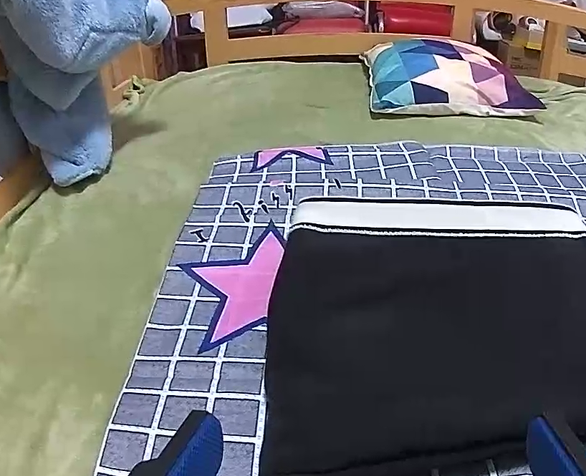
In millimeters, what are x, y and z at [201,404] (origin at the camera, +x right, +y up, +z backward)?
(-77, -130, -333)

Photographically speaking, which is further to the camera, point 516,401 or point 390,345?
point 390,345

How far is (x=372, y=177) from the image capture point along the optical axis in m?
0.627

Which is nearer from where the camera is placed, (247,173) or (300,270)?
(300,270)

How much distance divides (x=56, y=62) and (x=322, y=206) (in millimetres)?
477

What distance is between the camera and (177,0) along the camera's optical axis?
1.045 m

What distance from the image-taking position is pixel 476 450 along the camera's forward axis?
0.242 m

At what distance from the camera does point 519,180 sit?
0.605 metres

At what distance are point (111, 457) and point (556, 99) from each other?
1.155m

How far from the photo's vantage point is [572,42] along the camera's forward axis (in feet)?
5.371

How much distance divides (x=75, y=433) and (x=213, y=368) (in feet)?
0.451

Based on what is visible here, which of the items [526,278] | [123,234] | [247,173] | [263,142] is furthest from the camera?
[263,142]

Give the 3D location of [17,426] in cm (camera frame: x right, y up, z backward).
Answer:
(-26.0, -15.4, -31.8)

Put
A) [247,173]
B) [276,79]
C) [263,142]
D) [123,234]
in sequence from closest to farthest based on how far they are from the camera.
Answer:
[123,234] < [247,173] < [263,142] < [276,79]

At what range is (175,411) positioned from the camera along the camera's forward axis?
32.8 cm

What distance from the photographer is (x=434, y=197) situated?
0.541m

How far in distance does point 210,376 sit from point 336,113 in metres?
0.637

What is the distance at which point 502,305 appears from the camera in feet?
1.094

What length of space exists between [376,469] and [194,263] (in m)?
0.309

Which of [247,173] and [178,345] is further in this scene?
[247,173]

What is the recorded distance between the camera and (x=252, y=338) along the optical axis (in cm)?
39.0

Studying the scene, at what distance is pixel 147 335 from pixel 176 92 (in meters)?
0.805

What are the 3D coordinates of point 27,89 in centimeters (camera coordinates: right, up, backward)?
(-47.1, 26.9, -64.0)
